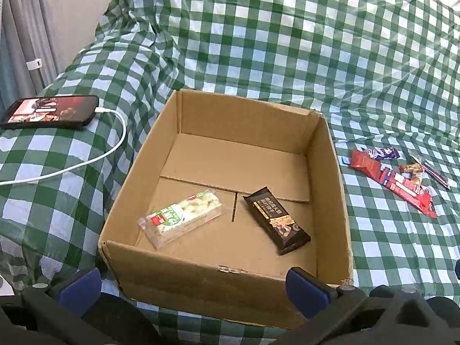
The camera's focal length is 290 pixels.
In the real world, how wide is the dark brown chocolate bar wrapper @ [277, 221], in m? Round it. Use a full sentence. The physical width of the dark brown chocolate bar wrapper @ [277, 221] comes out to 0.04 metres.
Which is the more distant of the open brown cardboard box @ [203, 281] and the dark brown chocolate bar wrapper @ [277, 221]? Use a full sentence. Seen from the camera, of the open brown cardboard box @ [203, 281] and the dark brown chocolate bar wrapper @ [277, 221] the further one is the dark brown chocolate bar wrapper.
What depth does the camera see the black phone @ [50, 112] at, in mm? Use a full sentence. The black phone @ [50, 112] appears at a camera distance of 379 millimetres.
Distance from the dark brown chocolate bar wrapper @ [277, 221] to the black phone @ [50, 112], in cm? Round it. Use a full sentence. The distance separating the black phone @ [50, 112] and the dark brown chocolate bar wrapper @ [277, 221] is roughly 38 centimetres.
